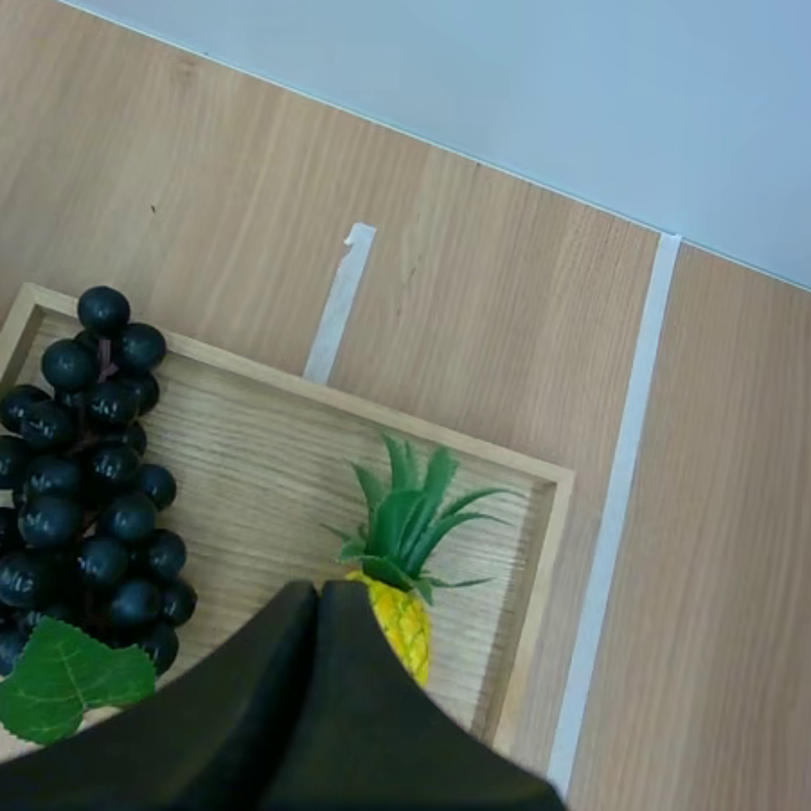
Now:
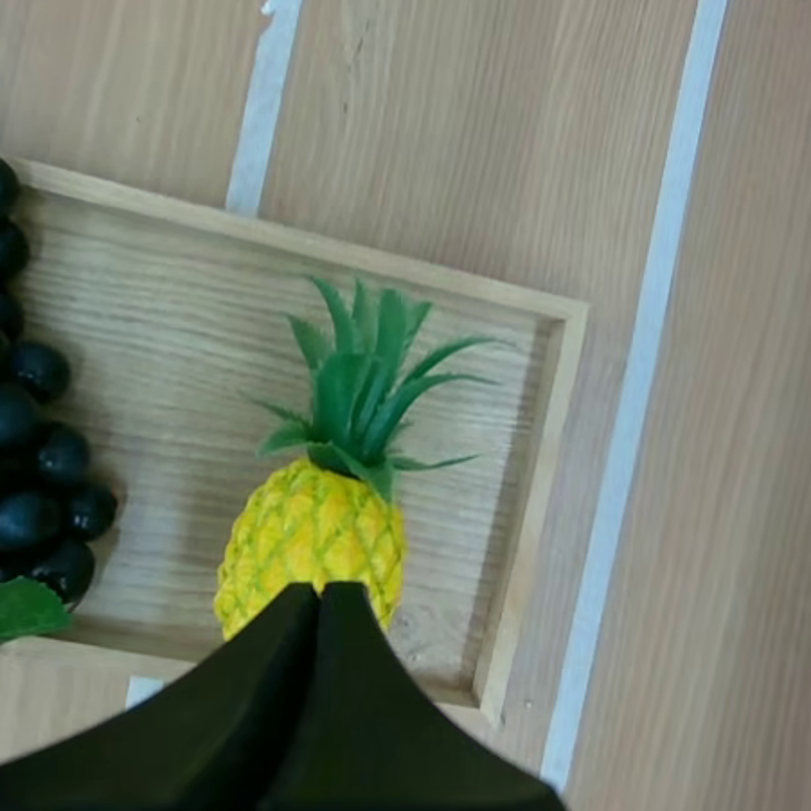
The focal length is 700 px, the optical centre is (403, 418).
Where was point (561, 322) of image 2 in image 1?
[553, 484]
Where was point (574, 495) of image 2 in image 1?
[558, 626]
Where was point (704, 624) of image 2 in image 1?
[664, 749]
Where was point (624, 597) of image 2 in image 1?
[598, 719]
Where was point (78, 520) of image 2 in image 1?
[167, 610]
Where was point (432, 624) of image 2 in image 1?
hidden
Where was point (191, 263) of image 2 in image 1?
[275, 416]
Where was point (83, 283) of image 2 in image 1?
[192, 423]
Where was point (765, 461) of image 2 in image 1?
[710, 609]
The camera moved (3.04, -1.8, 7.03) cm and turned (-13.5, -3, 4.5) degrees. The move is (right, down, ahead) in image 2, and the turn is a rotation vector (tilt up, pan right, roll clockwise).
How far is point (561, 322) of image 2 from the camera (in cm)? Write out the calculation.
In image 1: (553, 484)
Lens distortion: small
With the camera's turn undone = (553, 484) rotated by (13.5, 3, -4.5) degrees = (592, 304)
Shift in x = 592 - 561 = 31 px
Pixels from centre = 592 - 403 = 189 px
Depth = (focal length * move right - pixels from centre * move ahead) / shift = (700 * 3.04 - 189 * 7.03) / 31 = (2128 - 1328.67) / 31 = 799.33 / 31 = 25.8 cm
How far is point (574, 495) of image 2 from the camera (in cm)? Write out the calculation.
In image 1: (558, 626)
Lens distortion: small
With the camera's turn undone = (558, 626) rotated by (13.5, 3, -4.5) degrees = (599, 443)
Shift in y = 443 - 495 = -52 px
Pixels from centre = 443 - 418 = 25 px
Depth = (focal length * move down - pixels from centre * move ahead) / shift = (700 * (-1.8) - 25 * 7.03) / (-52) = (-1260 - 175.75) / (-52) = -1435.75 / (-52) = 27.6 cm
